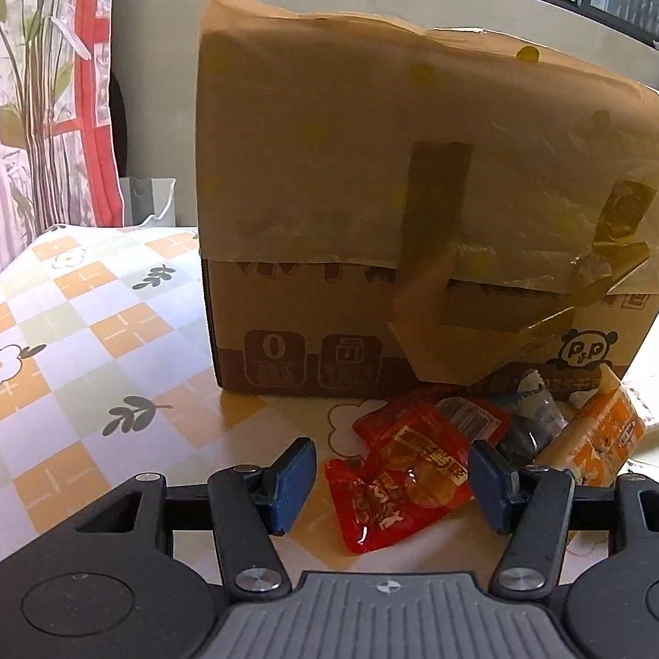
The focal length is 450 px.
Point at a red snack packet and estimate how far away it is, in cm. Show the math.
Position in the image: (412, 479)
Opposite edges: (338, 518), (465, 437)
Size in the image = sqrt((465 - 338)**2 + (518 - 437)**2) = 151 px
Actual size ~ 8.1 cm
Depth = focal length * actual size / size in the image = 450 * 8.1 / 151 = 24.1 cm
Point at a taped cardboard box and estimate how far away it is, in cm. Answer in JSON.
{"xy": [442, 207], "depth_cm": 21.0}
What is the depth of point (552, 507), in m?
0.083
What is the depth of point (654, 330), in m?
0.426
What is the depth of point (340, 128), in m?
0.182
